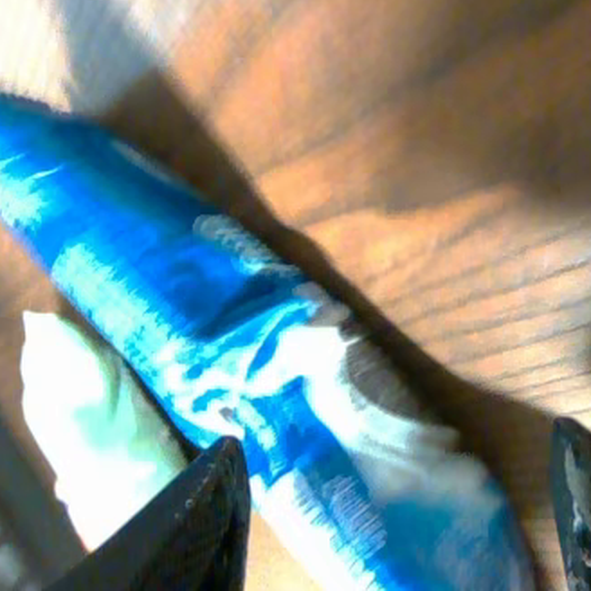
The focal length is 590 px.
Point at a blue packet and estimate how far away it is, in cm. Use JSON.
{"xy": [384, 509], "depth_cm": 11.3}
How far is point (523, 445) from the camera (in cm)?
12.1
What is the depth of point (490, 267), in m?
0.11
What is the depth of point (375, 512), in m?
0.11
